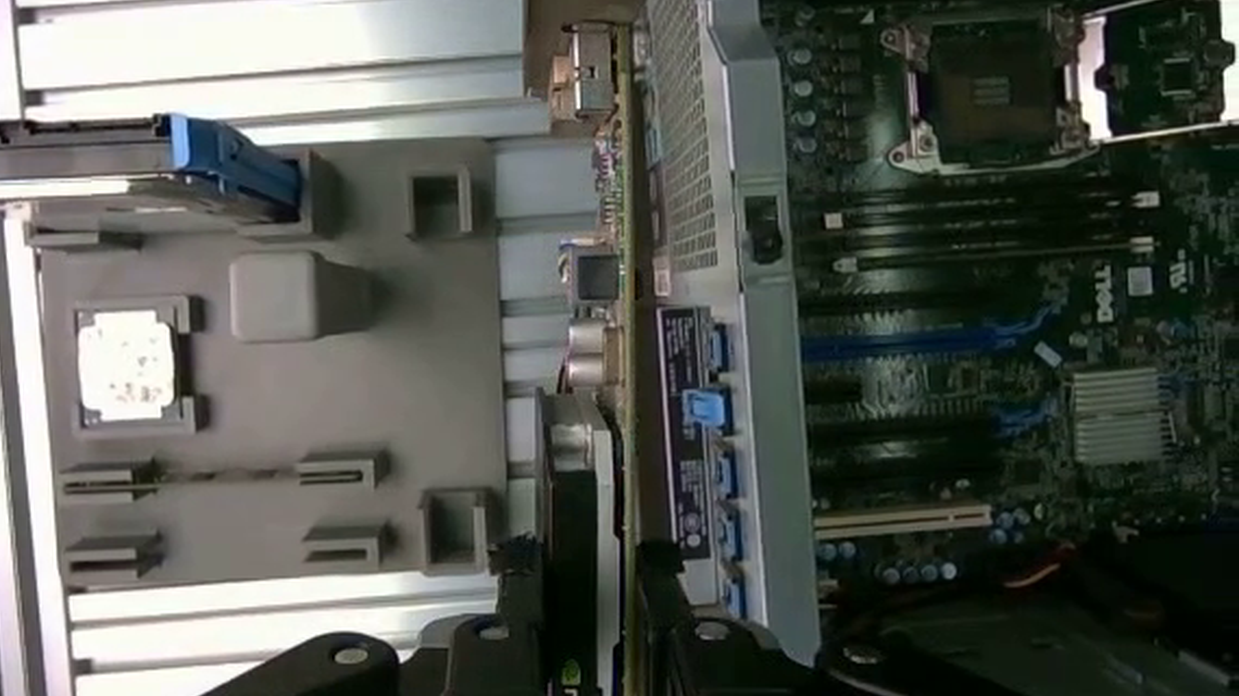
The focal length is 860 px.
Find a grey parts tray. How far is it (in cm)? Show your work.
Position in the image: (329, 375)
Edges: (49, 373), (501, 354)
Span in the image = √((501 - 49)² + (373 - 354)²) = 452 px
Physical span ≈ 21.8 cm
Depth = focal length × physical span / span in the image = 860 × 21.8 / 452 = 41.5 cm
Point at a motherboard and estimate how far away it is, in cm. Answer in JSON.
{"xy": [1009, 72], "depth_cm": 40.0}
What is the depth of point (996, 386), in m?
0.405
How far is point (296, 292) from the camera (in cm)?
27.2
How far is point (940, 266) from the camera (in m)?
0.402
